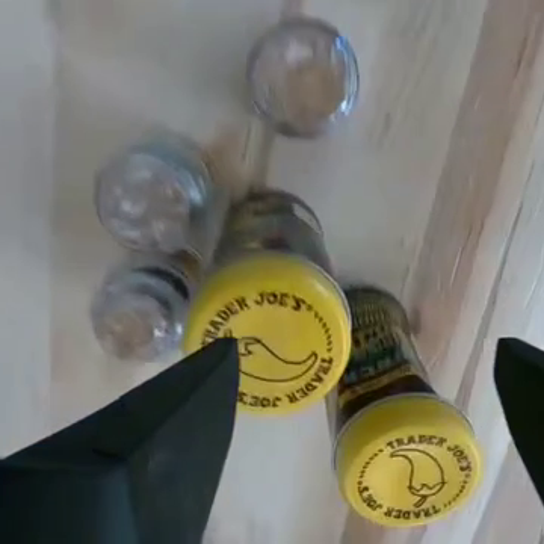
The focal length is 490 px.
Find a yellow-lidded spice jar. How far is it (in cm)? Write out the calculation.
Location: (269, 301)
Edges: (209, 278), (350, 335)
Size in the image = sqrt((350 - 209)^2 + (335 - 278)^2) = 152 px
True size ≈ 4.4 cm
Depth = focal length * true size / size in the image = 490 * 4.4 / 152 = 14.2 cm
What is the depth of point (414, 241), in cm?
24.8
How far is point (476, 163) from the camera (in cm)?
23.7
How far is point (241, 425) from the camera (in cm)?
27.7
